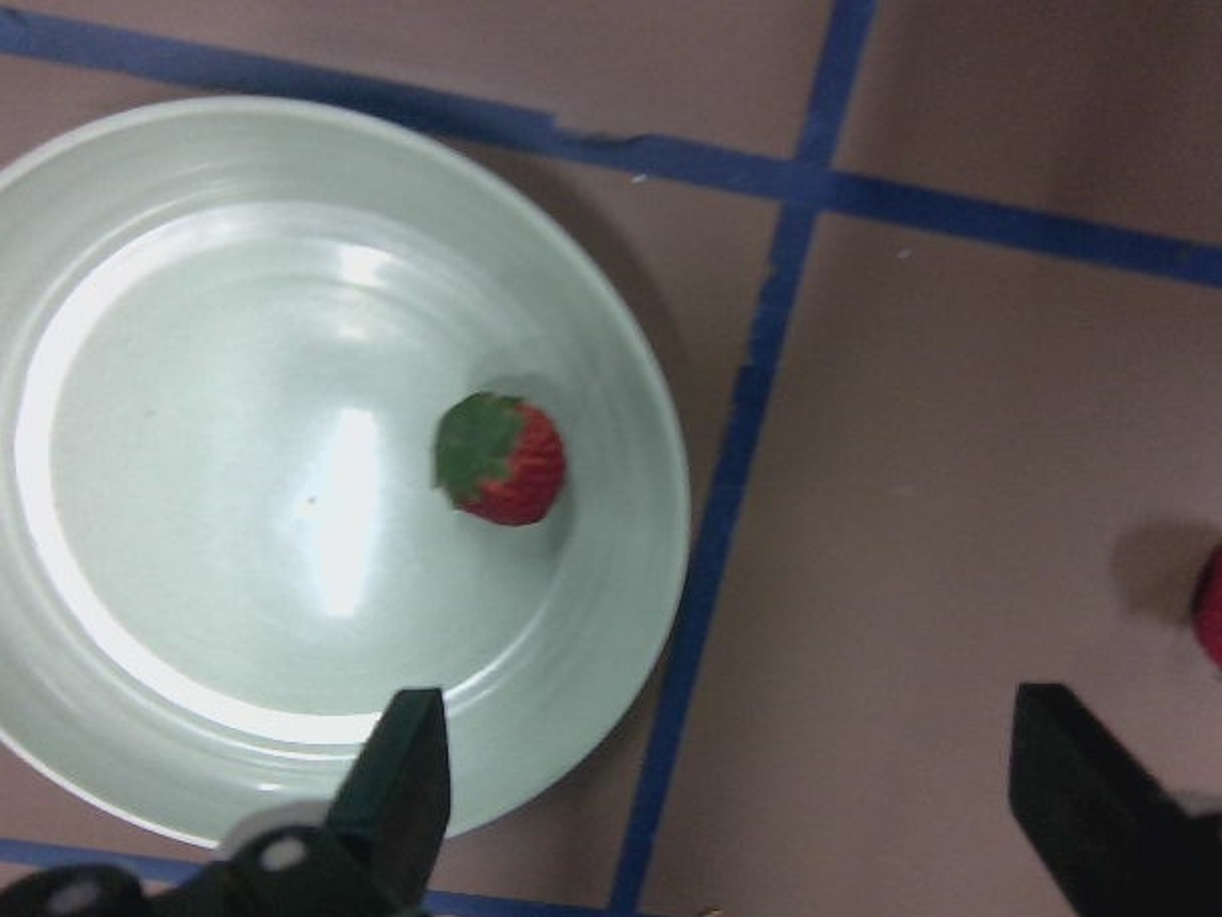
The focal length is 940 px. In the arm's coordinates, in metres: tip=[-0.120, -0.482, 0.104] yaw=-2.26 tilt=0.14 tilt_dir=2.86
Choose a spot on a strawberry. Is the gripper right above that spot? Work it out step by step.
Strawberry: pixel (497, 447)
Where the gripper would land: (693, 527)
Offset right in the image ≈ -0.047 m
Offset up in the image ≈ 0.025 m
Image right, in the arm's axes = (cos(yaw), sin(yaw)) = (cos(-2.26), sin(-2.26)) = (-0.636, -0.772)
Image up, in the arm's axes = (-sin(yaw), cos(yaw)) = (0.772, -0.636)
Move = offset right · image right + offset up · image up = -0.047 · (-0.636, -0.772) + 0.025 · (0.772, -0.636) = (0.049, 0.020) m
New position = tip + move = (-0.120, -0.482) + (0.049, 0.020) = (-0.071, -0.462) m
Distance to move = √(0.049² + 0.020²) = 0.053 m
Lined up (within 0.02 m)? 0.053 ≥ 0.02, so no
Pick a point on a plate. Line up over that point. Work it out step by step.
Plate: pixel (256, 290)
Where the gripper would land: (693, 527)
Offset right in the image ≈ -0.105 m
Offset up in the image ≈ 0.060 m
Image right, in the arm's axes = (cos(yaw), sin(yaw)) = (cos(-2.26), sin(-2.26)) = (-0.636, -0.772)
Image up, in the arm's axes = (-sin(yaw), cos(yaw)) = (0.772, -0.636)
Move = offset right · image right + offset up · image up = -0.105 · (-0.636, -0.772) + 0.060 · (0.772, -0.636) = (0.113, 0.043) m
New position = tip + move = (-0.120, -0.482) + (0.113, 0.043) = (-0.007, -0.439) m
Distance to move = √(0.113² + 0.043²) = 0.121 m
Lined up before moving (within 0.02 m)? 0.121 ≥ 0.02, so no
